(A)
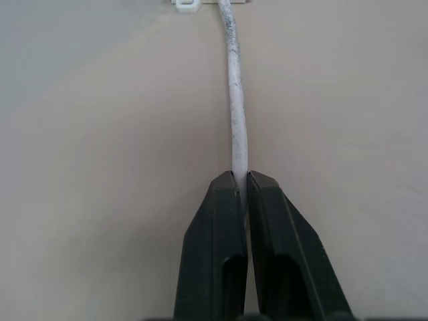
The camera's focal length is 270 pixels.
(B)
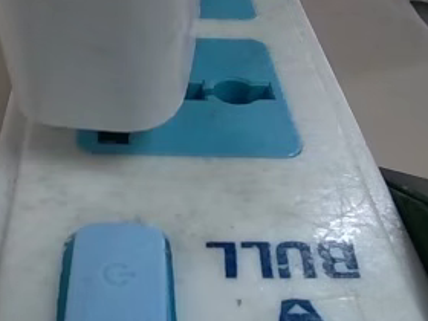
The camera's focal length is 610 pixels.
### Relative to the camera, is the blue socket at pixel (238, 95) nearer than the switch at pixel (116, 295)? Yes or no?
No.

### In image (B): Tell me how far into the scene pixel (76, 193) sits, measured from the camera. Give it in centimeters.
About 7.7 centimetres.

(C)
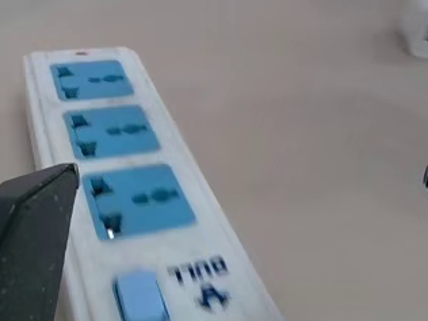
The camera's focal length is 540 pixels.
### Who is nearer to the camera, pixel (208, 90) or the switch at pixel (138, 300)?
The switch at pixel (138, 300).

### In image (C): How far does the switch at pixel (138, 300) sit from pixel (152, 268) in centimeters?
About 1.4 centimetres.

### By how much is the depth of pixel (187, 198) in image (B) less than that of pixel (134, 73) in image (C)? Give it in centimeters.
17.2 centimetres.

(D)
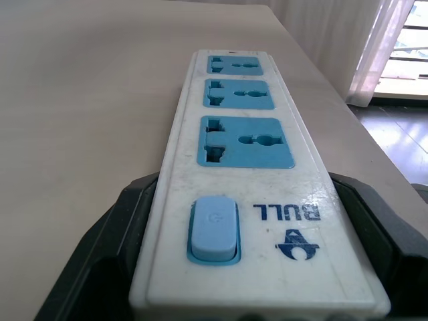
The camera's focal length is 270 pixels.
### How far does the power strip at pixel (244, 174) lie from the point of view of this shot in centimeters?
About 8.6 centimetres.

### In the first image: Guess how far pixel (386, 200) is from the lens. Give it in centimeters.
About 9.7 centimetres.

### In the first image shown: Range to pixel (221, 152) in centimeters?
About 10.3 centimetres.

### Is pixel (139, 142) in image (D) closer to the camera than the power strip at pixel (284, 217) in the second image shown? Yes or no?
No.

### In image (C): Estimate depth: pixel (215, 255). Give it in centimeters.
About 17.1 centimetres.

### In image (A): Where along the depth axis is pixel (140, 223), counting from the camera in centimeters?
About 9.2 centimetres.

